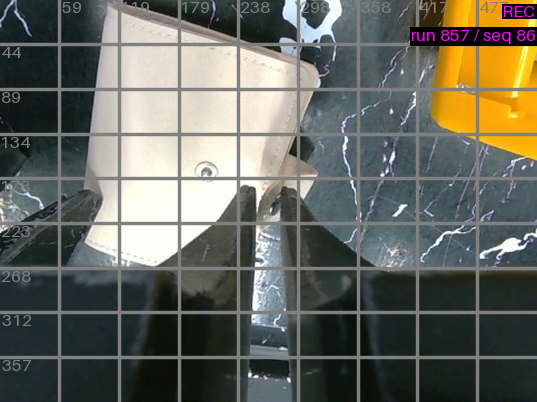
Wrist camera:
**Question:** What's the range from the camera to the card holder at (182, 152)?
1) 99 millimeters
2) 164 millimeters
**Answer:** 2

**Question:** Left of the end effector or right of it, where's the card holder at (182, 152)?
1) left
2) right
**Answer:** 1

